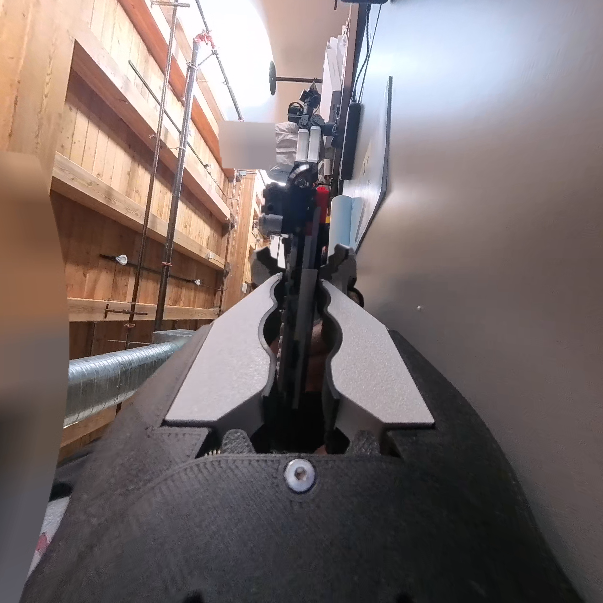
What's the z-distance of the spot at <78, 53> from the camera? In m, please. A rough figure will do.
2.29
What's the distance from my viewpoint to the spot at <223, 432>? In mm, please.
63
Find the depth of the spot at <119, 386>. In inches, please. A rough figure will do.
88
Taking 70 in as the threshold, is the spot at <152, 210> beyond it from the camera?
Yep
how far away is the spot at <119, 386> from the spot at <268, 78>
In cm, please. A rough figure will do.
498
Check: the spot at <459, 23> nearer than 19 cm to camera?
Yep
